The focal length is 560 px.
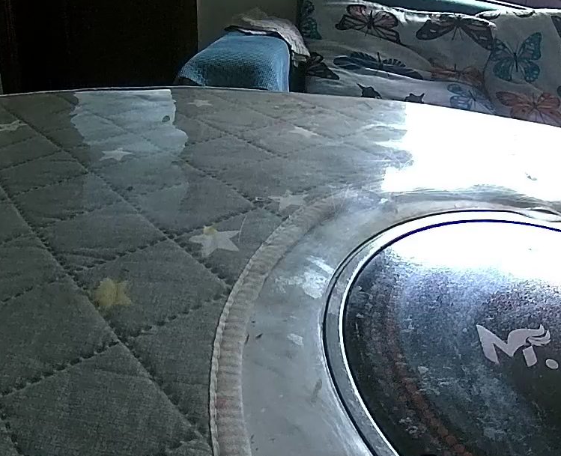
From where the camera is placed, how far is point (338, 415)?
0.576 feet

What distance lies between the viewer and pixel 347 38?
5.430 feet

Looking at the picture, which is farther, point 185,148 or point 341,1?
point 341,1

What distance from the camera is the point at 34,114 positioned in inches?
18.31

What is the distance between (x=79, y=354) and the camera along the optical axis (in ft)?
0.633

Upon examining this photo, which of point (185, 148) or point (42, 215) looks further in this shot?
point (185, 148)

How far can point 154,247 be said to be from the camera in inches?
10.27

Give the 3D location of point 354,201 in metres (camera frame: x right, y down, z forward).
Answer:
(0.042, -0.016, 0.315)

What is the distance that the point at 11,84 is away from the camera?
2.121 m

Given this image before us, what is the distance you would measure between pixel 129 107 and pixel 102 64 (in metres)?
1.956

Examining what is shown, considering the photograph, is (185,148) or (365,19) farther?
(365,19)

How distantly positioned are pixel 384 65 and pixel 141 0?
106.8cm

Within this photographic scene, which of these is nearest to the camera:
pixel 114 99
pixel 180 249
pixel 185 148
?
pixel 180 249

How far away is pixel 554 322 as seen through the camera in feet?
0.752

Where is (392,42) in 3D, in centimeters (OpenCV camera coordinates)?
(34.8, -58.2, 164.3)

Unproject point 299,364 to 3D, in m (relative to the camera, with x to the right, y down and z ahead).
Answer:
(0.007, 0.049, 0.197)

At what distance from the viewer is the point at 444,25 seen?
1624 millimetres

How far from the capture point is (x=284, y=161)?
363 millimetres

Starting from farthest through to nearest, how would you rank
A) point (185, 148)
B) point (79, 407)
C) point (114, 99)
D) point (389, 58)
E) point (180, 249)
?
point (389, 58), point (114, 99), point (185, 148), point (180, 249), point (79, 407)

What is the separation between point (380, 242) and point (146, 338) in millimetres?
130

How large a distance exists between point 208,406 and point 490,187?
0.255 meters

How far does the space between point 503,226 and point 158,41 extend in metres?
2.089
